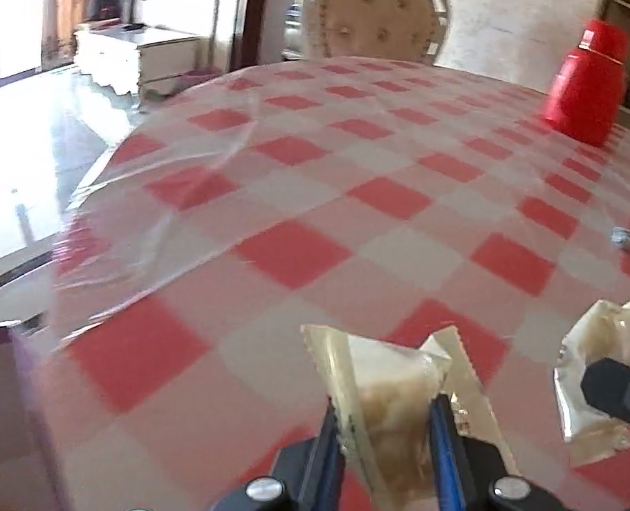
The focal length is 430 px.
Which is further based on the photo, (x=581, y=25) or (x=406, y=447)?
(x=581, y=25)

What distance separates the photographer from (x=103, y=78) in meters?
3.143

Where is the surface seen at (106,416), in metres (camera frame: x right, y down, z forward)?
(-0.094, 0.066, 0.161)

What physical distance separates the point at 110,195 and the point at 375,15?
1.172 meters

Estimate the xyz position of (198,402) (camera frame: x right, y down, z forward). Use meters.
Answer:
(-0.052, 0.062, 0.172)

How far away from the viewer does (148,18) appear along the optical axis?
10.844 ft

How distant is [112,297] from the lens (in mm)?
218

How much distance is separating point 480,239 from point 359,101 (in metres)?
0.326

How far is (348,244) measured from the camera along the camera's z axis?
0.906 feet

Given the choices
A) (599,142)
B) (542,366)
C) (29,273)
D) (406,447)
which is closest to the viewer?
(406,447)

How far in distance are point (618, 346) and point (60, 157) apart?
2.670 meters

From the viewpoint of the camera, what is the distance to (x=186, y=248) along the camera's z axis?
0.258 meters

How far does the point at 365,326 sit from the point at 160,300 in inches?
4.39

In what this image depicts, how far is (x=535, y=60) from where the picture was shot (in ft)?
3.956

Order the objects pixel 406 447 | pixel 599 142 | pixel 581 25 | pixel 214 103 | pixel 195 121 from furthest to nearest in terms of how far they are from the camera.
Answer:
pixel 581 25 > pixel 599 142 > pixel 214 103 > pixel 195 121 > pixel 406 447

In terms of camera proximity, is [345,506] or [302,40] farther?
[302,40]

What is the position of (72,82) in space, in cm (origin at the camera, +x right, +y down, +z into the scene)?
(-242.7, -172.6, 344.0)

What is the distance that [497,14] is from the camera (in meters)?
1.233

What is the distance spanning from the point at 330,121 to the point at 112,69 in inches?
128.91

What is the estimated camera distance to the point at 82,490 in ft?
0.436

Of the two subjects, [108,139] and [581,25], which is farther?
[108,139]

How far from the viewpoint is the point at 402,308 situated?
0.760ft

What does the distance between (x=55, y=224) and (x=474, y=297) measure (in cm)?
186.2
